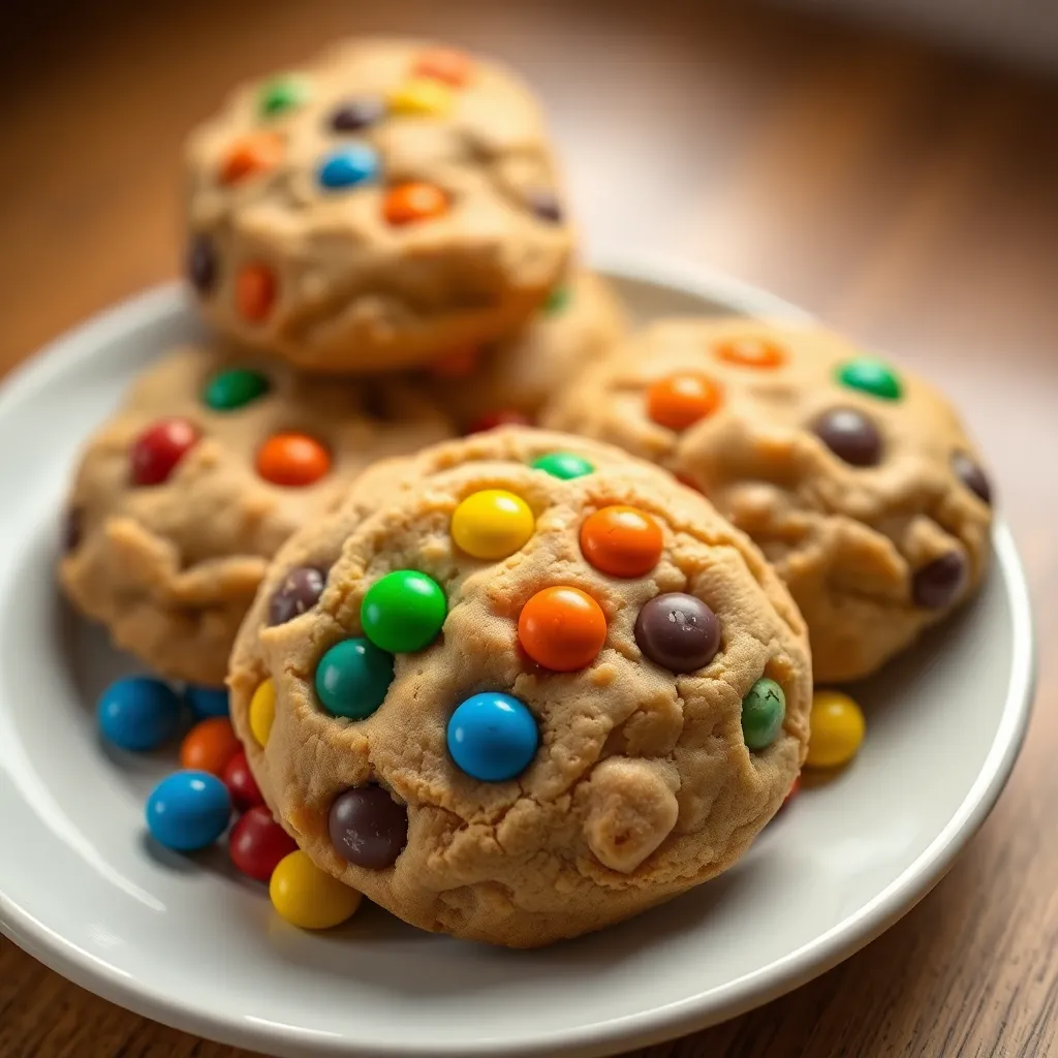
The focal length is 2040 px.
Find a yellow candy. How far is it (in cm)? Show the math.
Position in the image: (310, 894)
Opposite edges: (272, 873), (350, 916)
Apparent span = √((350 − 272)² + (916 − 873)²) = 89 px
Actual span ≈ 1.3 cm
Distance from the camera = focal length × actual span / apparent span = 2040 × 1.3 / 89 = 29.8 cm
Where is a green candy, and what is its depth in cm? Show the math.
Position in the image: (353, 678)
Opposite edges: (332, 713), (375, 646)
Apparent span = √((375 − 332)² + (713 − 646)²) = 80 px
Actual span ≈ 1.1 cm
Distance from the camera = focal length × actual span / apparent span = 2040 × 1.1 / 80 = 28.1 cm
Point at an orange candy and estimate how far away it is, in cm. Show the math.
Position in the image: (562, 628)
Opposite edges: (519, 617), (605, 641)
Apparent span = √((605 − 519)² + (641 − 617)²) = 89 px
Actual span ≈ 1.2 cm
Distance from the camera = focal length × actual span / apparent span = 2040 × 1.2 / 89 = 27.5 cm
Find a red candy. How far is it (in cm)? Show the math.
Position in the image: (258, 843)
Opposite edges: (258, 880), (260, 804)
Apparent span = √((260 − 258)² + (880 − 804)²) = 76 px
Actual span ≈ 1.2 cm
Distance from the camera = focal length × actual span / apparent span = 2040 × 1.2 / 76 = 32.2 cm
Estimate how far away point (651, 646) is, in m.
0.286
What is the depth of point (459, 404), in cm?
36.8
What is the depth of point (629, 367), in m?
0.349
